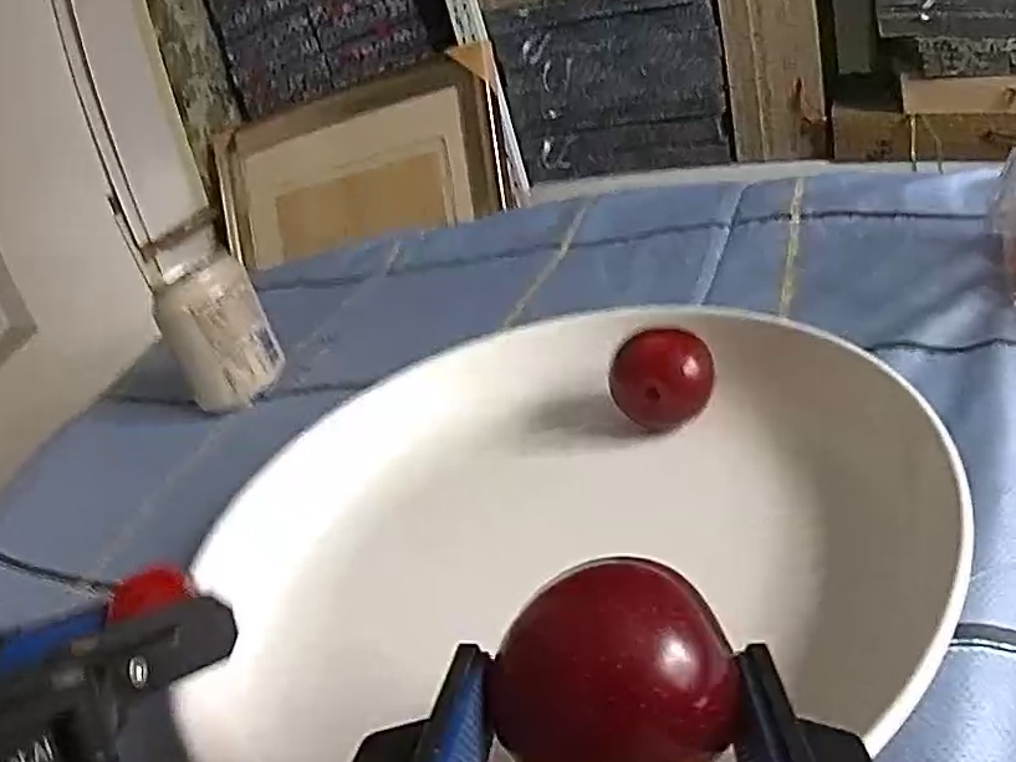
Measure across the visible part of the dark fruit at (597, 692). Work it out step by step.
Real span ≈ 3.8 cm
Endpoints: (504, 746), (717, 625)
Span in pixels = √((717 - 504)² + (746 - 625)²) = 245 px
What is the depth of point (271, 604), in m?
0.25
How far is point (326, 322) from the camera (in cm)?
49.7
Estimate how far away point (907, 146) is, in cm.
107.0
